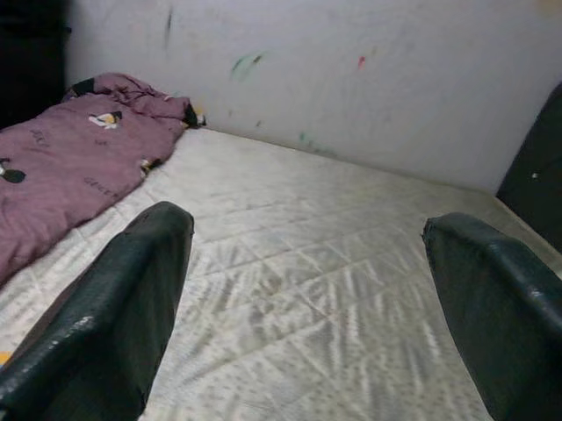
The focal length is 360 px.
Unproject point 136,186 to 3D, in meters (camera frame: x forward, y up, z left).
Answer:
(0.899, 0.051, 0.362)

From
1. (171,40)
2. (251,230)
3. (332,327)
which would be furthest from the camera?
(171,40)

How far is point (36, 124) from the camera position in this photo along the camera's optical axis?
1.015m

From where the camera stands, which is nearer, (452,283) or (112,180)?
(452,283)

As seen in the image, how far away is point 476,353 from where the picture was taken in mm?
79

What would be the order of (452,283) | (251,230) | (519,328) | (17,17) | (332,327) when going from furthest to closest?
(17,17)
(251,230)
(332,327)
(452,283)
(519,328)

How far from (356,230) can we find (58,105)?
104.4 cm

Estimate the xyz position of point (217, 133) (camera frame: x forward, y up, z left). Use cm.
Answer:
(138.6, 28.2, 24.5)

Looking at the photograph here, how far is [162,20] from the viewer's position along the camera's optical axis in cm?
128.7

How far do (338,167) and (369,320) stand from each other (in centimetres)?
80.3

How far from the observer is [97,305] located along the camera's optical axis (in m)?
0.058

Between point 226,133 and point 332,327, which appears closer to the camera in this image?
point 332,327

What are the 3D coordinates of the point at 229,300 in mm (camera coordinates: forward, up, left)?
(626, -165, 89)

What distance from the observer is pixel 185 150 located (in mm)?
1179

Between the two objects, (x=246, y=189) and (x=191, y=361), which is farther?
(x=246, y=189)

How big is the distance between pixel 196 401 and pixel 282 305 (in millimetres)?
229

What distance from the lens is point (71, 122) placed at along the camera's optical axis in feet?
3.500

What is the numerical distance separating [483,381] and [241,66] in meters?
1.393

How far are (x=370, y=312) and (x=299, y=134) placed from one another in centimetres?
90.4

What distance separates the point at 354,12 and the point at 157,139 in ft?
2.619

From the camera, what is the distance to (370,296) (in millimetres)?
725

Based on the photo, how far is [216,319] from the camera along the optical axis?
580 mm

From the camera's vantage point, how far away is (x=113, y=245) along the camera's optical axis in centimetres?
7.1
